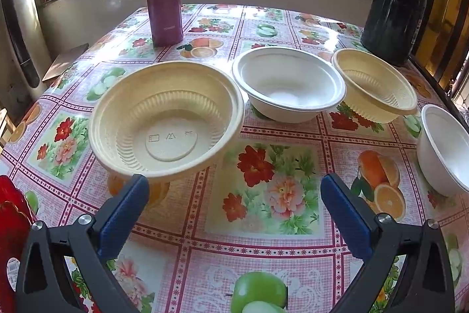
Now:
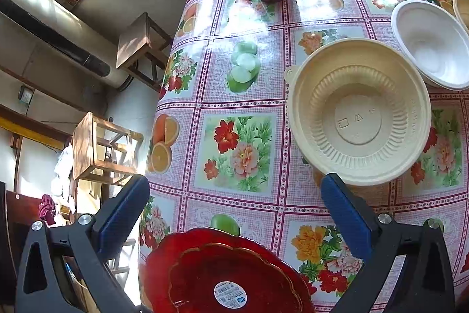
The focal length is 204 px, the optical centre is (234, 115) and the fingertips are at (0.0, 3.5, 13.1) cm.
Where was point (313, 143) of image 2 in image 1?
[114, 147]
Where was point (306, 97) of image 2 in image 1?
[121, 108]
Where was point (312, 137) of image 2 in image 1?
[114, 143]
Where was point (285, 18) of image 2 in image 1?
[158, 57]
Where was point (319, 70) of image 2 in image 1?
[142, 87]
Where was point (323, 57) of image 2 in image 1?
[148, 75]
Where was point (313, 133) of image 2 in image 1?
[120, 142]
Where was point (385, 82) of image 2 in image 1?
[210, 108]
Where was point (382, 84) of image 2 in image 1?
[207, 110]
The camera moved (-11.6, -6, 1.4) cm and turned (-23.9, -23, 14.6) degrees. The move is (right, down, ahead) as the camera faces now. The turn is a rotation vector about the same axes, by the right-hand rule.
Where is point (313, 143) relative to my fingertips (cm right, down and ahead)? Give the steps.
Same point in image 1: (114, 147)
Lens distortion: too large to triangulate
Depth: about 18.4 cm
Right of the camera: about 7.6 cm
Down from the camera: about 2.6 cm
Offset = (right, down, depth) - fingertips = (7.6, 2.6, 18.4) - (0.0, 3.5, 13.1) = (7.6, -0.9, 5.3) cm
Would closing now pinch that exact spot? no
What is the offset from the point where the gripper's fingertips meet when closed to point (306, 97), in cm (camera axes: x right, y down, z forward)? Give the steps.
Same point in image 1: (121, 108)
Lens distortion: too large to triangulate
Depth: about 18.9 cm
Right of the camera: about 7.0 cm
Down from the camera: about -1.7 cm
Offset = (right, down, depth) - fingertips = (7.0, -1.7, 18.9) - (0.0, 3.5, 13.1) = (7.0, -5.2, 5.8) cm
Would closing now pinch that exact spot? no
